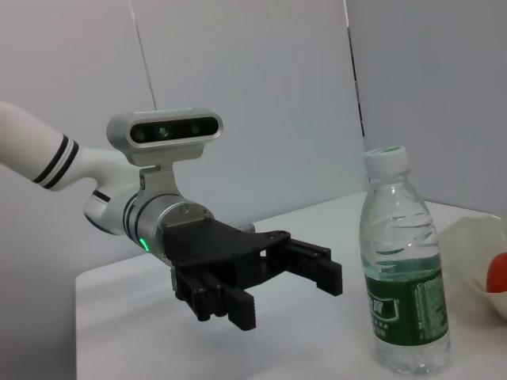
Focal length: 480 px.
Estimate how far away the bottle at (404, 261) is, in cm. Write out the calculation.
True size ≈ 5.7 cm
Edges: (363, 266), (439, 257)
Size in pixels = √((439 - 363)² + (266 - 257)²) = 77 px
Distance from the camera = focal length × true size / size in pixels = 480 × 5.7 / 77 = 35.5 cm
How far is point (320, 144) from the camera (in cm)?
97.0
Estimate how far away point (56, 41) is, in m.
0.775
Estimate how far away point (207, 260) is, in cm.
31.4
